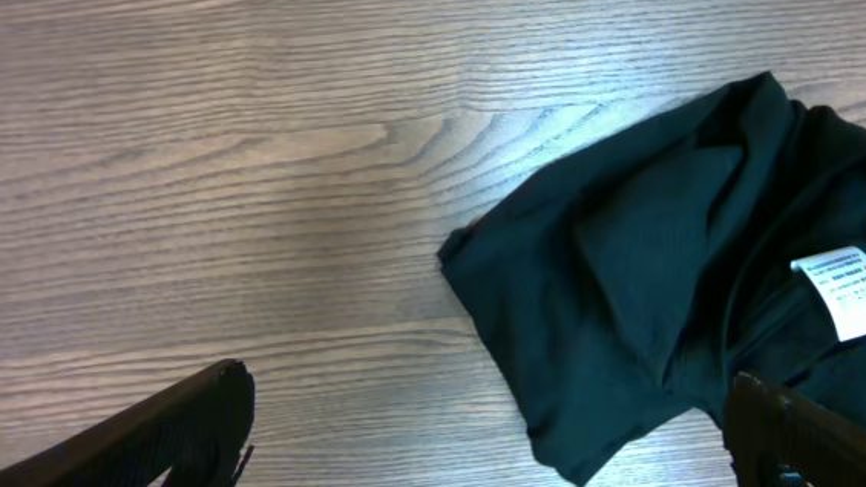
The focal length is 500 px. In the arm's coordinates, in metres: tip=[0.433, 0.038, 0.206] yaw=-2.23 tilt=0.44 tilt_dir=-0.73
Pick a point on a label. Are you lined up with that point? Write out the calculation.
Label: at (852, 285)
Going straight down, the gripper lands at: (479, 261)
Gap right in the image ~ 0.143 m
Gap up in the image ~ 0.005 m, ignoring height (the point only appears below the landing spot because of the viewpoint)
Image right, in the arm's axes = (cos(yaw), sin(yaw)) = (cos(-2.23), sin(-2.23)) = (-0.612, -0.790)
Image up, in the arm's axes = (-sin(yaw), cos(yaw)) = (0.790, -0.612)
Move = gap right * image right + gap up * image up = 0.143 * (-0.612, -0.790) + 0.005 * (0.790, -0.612) = (-0.084, -0.116) m
Goal = tip + move = (0.433, 0.038) + (-0.084, -0.116) = (0.349, -0.078) m
Distance to move = sqrt((-0.084)**2 + (-0.116)**2) = 0.143 m
Lined up (within 0.02 m)? 0.143 >= 0.02, so no
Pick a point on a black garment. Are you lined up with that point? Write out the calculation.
Black garment: at (632, 293)
Going straight down, the gripper lands at: (479, 261)
Gap right in the image ~ 0.073 m
Gap up in the image ~ -0.007 m
Image right, in the arm's axes = (cos(yaw), sin(yaw)) = (cos(-2.23), sin(-2.23)) = (-0.612, -0.790)
Image up, in the arm's axes = (-sin(yaw), cos(yaw)) = (0.790, -0.612)
Move = gap right * image right + gap up * image up = 0.073 * (-0.612, -0.790) + (-0.007) * (0.790, -0.612) = (-0.050, -0.053) m
Goal = tip + move = (0.433, 0.038) + (-0.050, -0.053) = (0.383, -0.015) m
Distance to move = sqrt((-0.050)**2 + (-0.053)**2) = 0.073 m
Lined up (within 0.02 m)? 0.073 >= 0.02, so no
